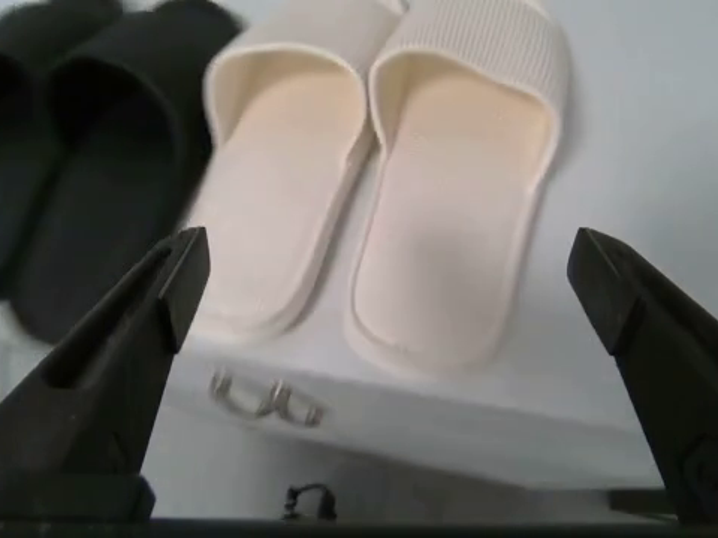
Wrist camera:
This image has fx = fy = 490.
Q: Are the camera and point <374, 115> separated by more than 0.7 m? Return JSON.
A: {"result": false}
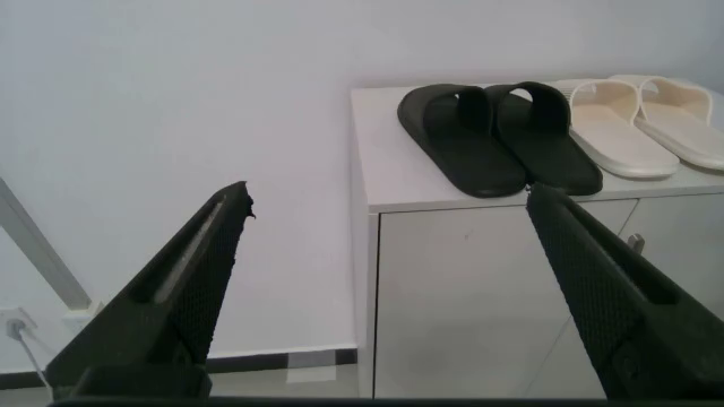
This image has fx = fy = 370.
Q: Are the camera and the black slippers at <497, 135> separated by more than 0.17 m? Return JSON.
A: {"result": true}
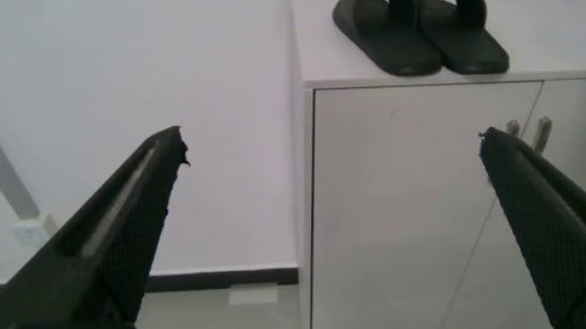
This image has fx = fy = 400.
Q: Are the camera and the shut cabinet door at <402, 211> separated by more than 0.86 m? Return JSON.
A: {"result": false}
